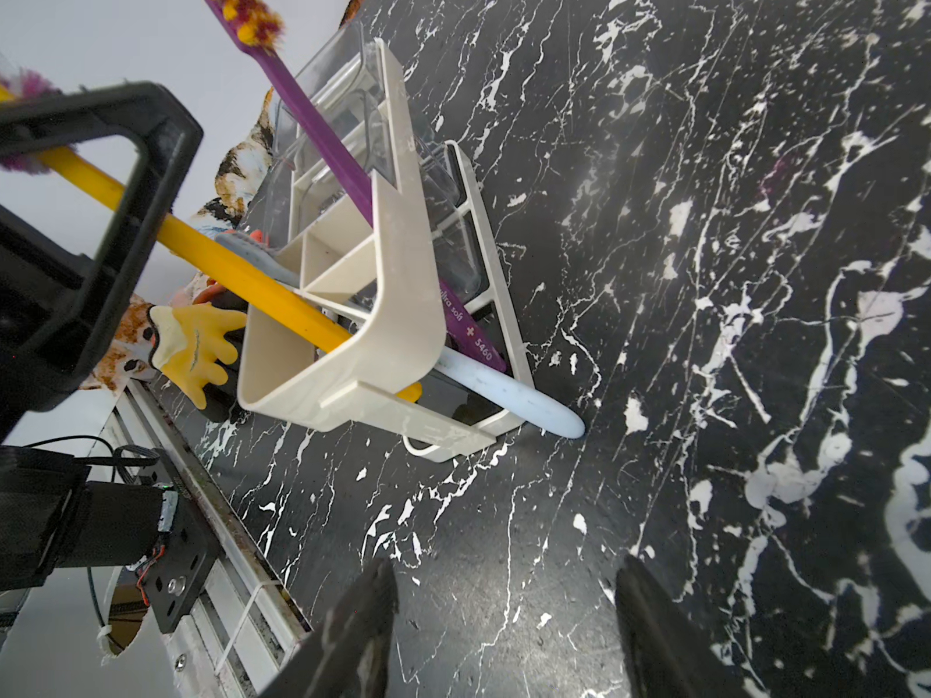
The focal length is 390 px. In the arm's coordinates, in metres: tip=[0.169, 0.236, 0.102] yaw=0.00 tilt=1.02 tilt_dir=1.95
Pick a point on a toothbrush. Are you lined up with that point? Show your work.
Toothbrush: pixel (251, 22)
Where the gripper would land if it went straight down: (618, 567)
Offset right in the picture ≈ -0.040 m
Offset up in the picture ≈ 0.133 m
Picture right, in the arm's axes = (cos(yaw), sin(yaw)) = (cos(0.00), sin(0.00)) = (1.000, 0.000)
Picture up, in the arm's axes = (-sin(yaw), cos(yaw)) = (0.000, 1.000)
Move = offset right × picture right + offset up × picture up = -0.040 × (1.000, 0.000) + 0.133 × (0.000, 1.000) = (-0.040, 0.133) m
New position = tip + move = (0.169, 0.236) + (-0.040, 0.133) = (0.129, 0.369) m
Distance to move = √((-0.040)² + 0.133²) = 0.139 m
Lined up (within 0.02 m)? 0.139 ≥ 0.02, so no
